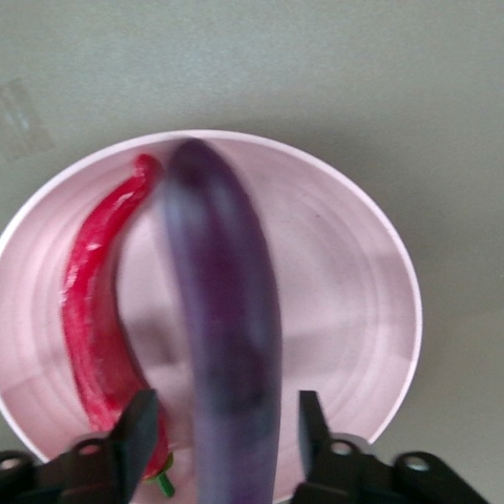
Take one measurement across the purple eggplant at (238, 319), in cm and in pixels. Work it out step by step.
Real size ≈ 4.0 cm
Opposite edges: (185, 326), (279, 315)
Apparent size = √((279 − 185)² + (326 − 315)²) = 95 px
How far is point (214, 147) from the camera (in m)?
0.161
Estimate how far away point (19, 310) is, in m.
0.178
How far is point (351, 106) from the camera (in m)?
0.181
